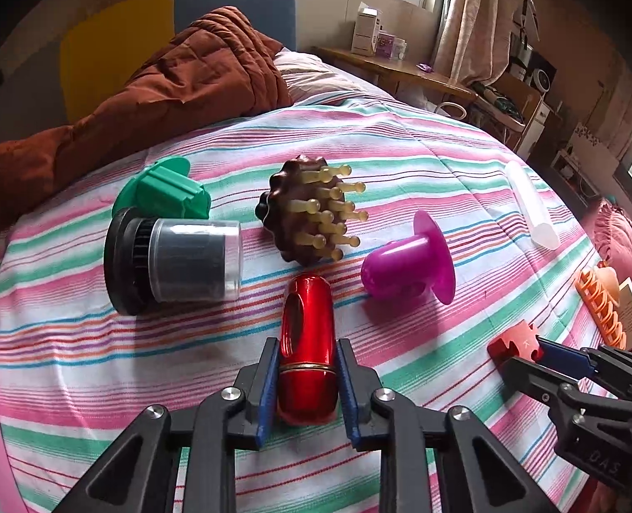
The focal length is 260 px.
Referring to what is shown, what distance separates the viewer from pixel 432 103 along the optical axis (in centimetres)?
75.7

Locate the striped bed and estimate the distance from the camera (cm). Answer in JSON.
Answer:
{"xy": [396, 154], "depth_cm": 26.1}

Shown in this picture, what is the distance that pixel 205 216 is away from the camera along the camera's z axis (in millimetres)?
160

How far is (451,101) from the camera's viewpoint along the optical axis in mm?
778

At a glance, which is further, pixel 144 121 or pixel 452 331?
pixel 144 121

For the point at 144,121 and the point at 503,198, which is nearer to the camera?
the point at 144,121

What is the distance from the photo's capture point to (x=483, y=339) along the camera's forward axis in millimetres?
135

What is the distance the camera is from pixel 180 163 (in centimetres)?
17.2

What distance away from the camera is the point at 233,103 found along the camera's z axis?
262 mm

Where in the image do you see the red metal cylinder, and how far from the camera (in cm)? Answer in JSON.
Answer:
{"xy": [308, 345], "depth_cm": 10.3}

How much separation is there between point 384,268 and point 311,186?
5.6cm

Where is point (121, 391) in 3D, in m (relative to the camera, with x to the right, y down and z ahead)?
(-0.100, 0.067, 0.089)

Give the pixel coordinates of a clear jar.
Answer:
(188, 260)

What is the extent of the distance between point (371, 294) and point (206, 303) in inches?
3.67

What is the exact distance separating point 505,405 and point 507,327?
0.058 m

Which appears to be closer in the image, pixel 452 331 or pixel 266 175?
pixel 452 331

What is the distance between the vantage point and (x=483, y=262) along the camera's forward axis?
177 millimetres

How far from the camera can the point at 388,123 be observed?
0.992 feet

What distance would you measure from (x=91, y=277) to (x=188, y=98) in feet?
0.719

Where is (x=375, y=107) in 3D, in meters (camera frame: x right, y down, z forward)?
(0.092, -0.229, 0.336)
